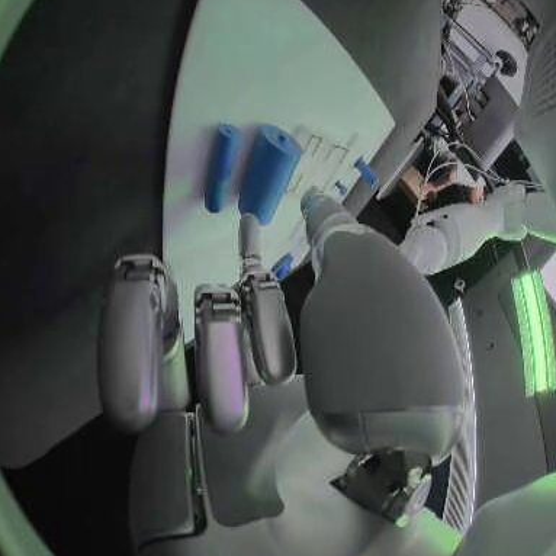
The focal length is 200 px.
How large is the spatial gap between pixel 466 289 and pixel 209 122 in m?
3.561

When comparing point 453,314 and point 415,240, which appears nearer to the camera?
point 415,240

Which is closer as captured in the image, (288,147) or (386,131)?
(288,147)

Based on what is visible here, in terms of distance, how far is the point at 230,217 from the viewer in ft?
0.579

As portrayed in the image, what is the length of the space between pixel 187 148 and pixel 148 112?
0.030 meters

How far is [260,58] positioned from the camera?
8.5cm

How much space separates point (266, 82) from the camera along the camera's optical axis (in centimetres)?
9.9

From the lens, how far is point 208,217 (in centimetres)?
15.5

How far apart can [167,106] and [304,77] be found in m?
0.096

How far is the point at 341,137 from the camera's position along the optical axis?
0.668 ft

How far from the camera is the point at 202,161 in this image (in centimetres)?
11.4

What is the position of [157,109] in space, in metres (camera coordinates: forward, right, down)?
(0.075, -0.063, -0.067)

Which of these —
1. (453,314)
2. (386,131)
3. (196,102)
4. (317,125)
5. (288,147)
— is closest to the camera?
(196,102)

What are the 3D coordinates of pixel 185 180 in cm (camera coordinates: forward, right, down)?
(11.4, -6.2, -5.0)

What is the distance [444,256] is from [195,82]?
46.9cm

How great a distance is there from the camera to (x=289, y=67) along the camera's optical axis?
99mm

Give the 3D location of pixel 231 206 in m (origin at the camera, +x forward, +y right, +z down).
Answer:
(0.168, -0.042, -0.050)

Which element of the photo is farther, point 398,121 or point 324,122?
point 398,121

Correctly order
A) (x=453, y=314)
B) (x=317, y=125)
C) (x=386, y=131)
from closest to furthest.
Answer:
(x=317, y=125) < (x=386, y=131) < (x=453, y=314)

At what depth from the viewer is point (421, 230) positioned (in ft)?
1.114

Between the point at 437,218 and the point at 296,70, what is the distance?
414mm

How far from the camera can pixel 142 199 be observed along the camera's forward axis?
104 mm

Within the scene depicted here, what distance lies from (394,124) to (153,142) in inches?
15.58
